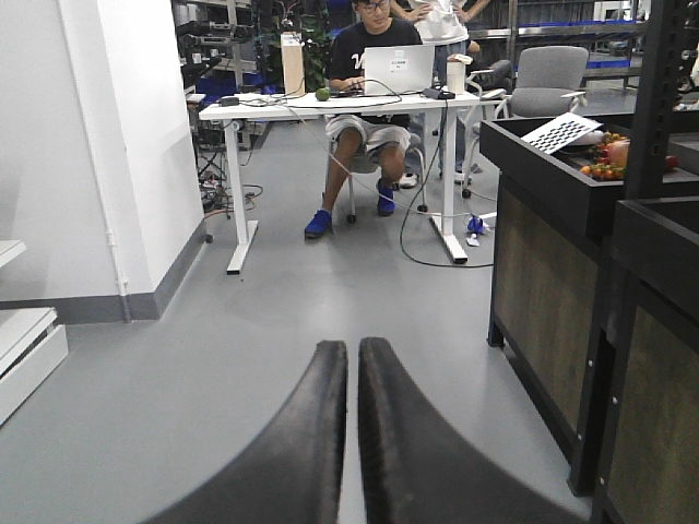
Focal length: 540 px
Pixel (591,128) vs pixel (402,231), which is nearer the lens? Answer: pixel (591,128)
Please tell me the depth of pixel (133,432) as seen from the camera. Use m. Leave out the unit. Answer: 1.54
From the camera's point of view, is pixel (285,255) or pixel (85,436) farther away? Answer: pixel (285,255)
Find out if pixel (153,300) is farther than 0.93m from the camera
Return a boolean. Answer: true
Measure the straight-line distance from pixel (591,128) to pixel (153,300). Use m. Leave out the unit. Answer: 1.65
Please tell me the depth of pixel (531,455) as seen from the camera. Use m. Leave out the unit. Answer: 1.40
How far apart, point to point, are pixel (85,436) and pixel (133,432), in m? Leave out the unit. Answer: 0.13
